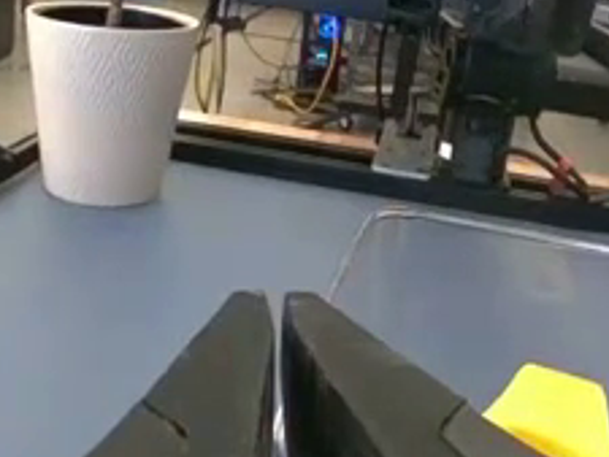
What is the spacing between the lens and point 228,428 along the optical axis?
0.231 ft

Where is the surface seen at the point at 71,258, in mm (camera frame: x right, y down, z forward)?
(-153, 20, 563)

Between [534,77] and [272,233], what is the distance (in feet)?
0.831

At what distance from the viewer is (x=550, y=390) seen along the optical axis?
1.130 feet

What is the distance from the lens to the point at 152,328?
491 mm

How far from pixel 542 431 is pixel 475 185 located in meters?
0.467

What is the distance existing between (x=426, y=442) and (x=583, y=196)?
2.393ft

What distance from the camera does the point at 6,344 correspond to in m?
0.452

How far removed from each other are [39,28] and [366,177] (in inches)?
12.15

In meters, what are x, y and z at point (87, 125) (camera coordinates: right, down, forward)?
(-0.159, -0.075, 0.625)

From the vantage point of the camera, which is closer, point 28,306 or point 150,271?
point 28,306

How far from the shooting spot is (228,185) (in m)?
0.742

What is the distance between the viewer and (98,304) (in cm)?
50.9

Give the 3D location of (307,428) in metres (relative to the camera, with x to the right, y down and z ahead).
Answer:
(0.000, 0.020, 0.091)

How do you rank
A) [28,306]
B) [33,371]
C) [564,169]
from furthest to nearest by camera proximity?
[564,169] → [28,306] → [33,371]

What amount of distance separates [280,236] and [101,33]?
19.5cm

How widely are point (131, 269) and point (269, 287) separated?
0.293ft

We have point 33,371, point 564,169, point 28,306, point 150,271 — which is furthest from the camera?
point 564,169

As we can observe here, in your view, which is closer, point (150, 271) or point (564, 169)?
point (150, 271)

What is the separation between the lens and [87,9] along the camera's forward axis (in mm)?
686

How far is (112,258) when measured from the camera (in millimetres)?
573

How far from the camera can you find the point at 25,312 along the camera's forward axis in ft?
1.592

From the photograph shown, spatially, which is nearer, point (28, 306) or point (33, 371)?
point (33, 371)
